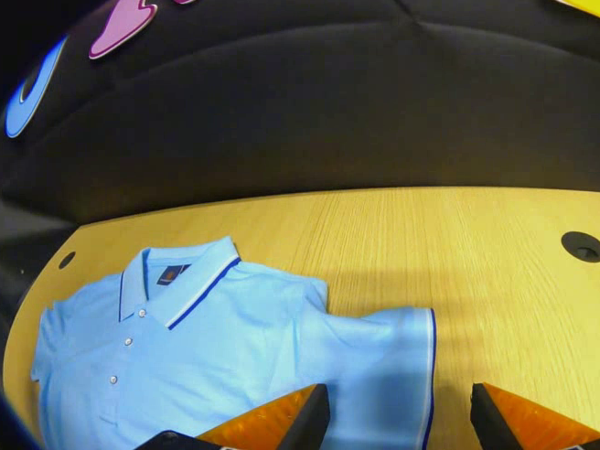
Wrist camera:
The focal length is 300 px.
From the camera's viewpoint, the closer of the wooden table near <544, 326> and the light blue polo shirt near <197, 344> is the wooden table.
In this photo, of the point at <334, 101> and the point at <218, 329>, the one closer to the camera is the point at <218, 329>.
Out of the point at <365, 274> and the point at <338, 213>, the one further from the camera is the point at <338, 213>.
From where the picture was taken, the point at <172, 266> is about 34 cm away.
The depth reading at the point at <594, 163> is 23 cm.
